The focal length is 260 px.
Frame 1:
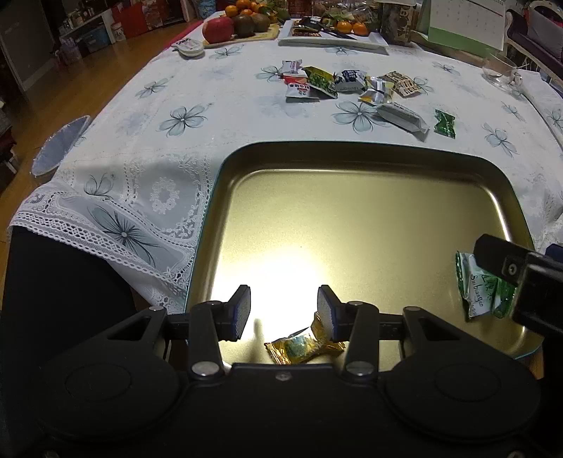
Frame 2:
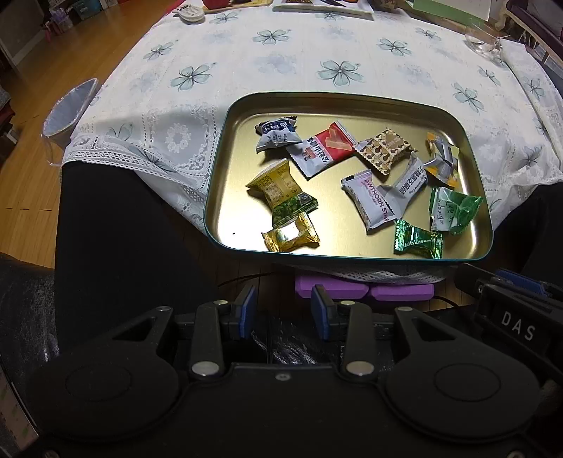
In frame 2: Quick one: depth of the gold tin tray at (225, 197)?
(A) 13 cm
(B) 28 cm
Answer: B
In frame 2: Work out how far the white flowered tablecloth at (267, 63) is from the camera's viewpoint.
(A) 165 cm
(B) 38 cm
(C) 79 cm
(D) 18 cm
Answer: B
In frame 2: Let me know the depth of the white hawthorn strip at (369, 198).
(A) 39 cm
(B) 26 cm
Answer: B
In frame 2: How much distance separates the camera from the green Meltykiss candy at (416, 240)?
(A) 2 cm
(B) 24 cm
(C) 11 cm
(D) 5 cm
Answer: B
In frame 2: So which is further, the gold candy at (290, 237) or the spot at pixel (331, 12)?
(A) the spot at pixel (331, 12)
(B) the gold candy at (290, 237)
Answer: A
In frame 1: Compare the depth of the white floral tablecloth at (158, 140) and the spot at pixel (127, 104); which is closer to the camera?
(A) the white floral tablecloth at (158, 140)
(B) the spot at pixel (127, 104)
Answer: A
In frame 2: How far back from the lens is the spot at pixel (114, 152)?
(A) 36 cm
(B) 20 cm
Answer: B
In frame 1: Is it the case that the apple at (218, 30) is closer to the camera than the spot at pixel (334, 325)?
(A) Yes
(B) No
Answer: B
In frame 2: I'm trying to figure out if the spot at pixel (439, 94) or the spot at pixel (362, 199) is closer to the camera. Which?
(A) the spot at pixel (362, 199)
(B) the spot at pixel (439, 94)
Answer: A
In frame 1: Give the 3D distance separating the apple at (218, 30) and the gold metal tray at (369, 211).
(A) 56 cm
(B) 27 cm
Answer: A
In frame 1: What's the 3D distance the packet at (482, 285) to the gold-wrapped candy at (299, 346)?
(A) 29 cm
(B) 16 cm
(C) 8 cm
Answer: B
